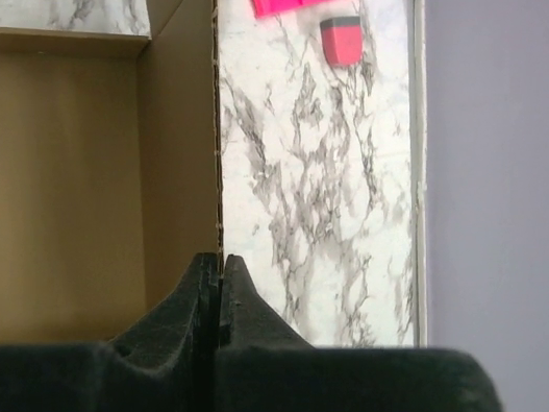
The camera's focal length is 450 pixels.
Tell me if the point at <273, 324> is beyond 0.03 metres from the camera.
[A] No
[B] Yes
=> B
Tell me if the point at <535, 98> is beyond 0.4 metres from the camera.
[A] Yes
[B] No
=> A
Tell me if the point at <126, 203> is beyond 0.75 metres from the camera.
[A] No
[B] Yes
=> A
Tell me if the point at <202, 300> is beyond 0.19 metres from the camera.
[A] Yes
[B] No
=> B
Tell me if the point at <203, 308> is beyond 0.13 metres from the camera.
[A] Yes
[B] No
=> B
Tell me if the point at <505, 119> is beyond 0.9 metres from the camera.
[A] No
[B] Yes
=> A
